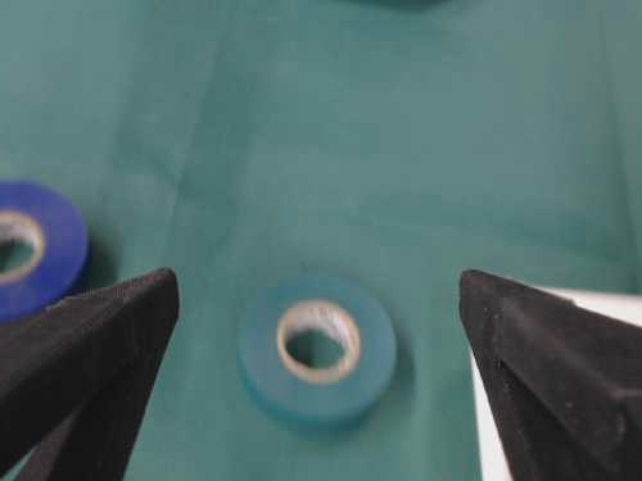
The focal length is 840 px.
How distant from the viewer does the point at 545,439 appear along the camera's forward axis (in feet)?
0.40

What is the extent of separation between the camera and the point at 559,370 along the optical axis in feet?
0.34

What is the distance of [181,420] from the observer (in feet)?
1.14

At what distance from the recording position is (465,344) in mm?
386

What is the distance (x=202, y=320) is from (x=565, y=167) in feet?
0.72

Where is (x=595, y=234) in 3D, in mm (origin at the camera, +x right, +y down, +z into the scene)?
(143, -3, 434)

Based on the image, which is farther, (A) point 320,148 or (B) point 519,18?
(B) point 519,18

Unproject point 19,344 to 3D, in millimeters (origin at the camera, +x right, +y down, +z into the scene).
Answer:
(-38, 13, 106)

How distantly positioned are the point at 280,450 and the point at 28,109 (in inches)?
8.75

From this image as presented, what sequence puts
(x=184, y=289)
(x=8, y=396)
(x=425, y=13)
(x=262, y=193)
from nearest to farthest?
(x=8, y=396)
(x=184, y=289)
(x=262, y=193)
(x=425, y=13)

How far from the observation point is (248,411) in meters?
0.35

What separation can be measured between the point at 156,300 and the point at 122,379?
0.01 m

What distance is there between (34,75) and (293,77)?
0.14 meters

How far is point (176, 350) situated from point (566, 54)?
305 mm

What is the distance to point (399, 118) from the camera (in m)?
0.46

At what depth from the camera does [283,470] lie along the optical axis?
34.2 cm

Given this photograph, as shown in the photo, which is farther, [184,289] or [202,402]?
[184,289]

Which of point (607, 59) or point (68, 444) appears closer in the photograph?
point (68, 444)

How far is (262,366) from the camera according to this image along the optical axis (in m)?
0.35

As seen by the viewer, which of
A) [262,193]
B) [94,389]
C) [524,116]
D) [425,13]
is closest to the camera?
[94,389]

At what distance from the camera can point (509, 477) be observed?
310 millimetres

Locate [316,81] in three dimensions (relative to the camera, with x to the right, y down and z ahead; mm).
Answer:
(-2, -89, 470)

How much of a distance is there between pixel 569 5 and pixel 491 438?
12.99 inches
